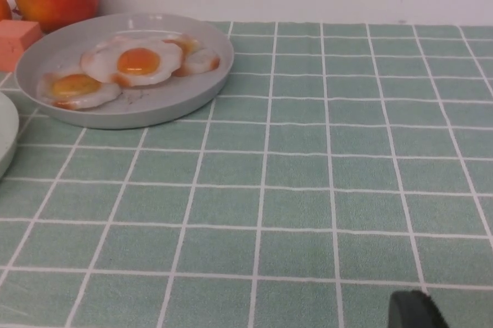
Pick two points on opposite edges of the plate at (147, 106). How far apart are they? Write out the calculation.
True size ≈ 18.2 cm
Edges: (15, 74), (231, 68)
Size in pixels = √((231 − 15)² + (74 − 68)²) = 216 px
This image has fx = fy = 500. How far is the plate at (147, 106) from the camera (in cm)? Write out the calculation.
Depth = focal length × true size / size in pixels = 500 × 18.2 / 216 = 42.1 cm
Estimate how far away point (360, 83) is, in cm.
45.3
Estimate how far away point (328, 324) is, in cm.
26.6
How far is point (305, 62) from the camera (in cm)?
48.2
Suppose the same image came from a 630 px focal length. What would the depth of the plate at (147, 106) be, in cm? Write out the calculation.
Depth = focal length × true size / size in pixels = 630 × 18.2 / 216 = 53.1 cm
